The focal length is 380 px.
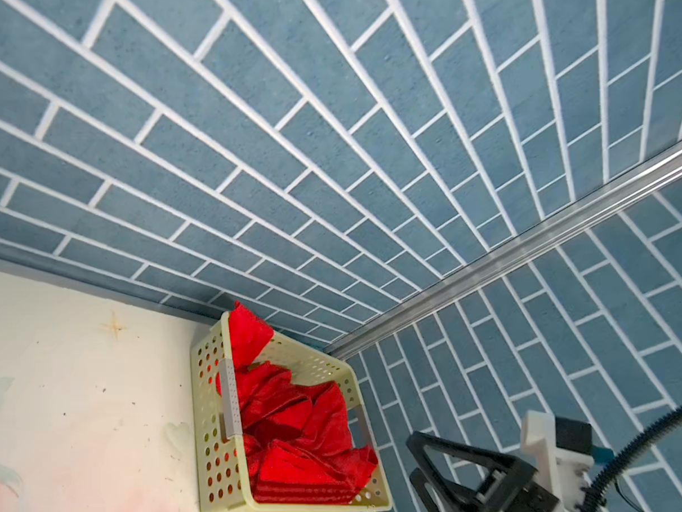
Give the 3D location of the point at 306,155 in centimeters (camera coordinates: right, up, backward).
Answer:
(-3.8, 9.0, -38.3)

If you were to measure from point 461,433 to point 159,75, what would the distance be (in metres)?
0.662

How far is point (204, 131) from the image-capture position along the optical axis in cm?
31.4

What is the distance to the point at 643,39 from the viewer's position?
17.04 inches

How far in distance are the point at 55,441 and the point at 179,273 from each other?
0.735 ft

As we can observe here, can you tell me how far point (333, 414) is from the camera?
1.650 ft

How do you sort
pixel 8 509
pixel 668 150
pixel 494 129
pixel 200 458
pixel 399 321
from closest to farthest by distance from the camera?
pixel 8 509 → pixel 200 458 → pixel 494 129 → pixel 668 150 → pixel 399 321

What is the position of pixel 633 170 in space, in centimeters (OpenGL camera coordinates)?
(38.8, 10.4, -63.0)

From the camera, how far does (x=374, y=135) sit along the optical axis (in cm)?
39.5

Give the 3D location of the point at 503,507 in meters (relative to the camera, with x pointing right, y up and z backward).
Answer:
(0.103, -0.154, -0.262)

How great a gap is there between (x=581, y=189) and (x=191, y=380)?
0.595 m

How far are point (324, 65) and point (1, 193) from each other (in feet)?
0.932

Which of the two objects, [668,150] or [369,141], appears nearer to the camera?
[369,141]

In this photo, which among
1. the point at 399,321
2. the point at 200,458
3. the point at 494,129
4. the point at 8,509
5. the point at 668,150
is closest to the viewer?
the point at 8,509

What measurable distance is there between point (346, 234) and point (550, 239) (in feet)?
1.129

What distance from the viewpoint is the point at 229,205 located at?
0.394m

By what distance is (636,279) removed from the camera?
62.1 cm

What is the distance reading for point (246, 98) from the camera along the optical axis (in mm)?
304

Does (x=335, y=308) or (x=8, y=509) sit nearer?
(x=8, y=509)

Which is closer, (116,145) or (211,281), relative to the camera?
(116,145)

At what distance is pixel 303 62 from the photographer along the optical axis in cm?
30.1

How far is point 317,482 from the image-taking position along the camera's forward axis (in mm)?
432

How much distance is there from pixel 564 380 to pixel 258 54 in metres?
0.600
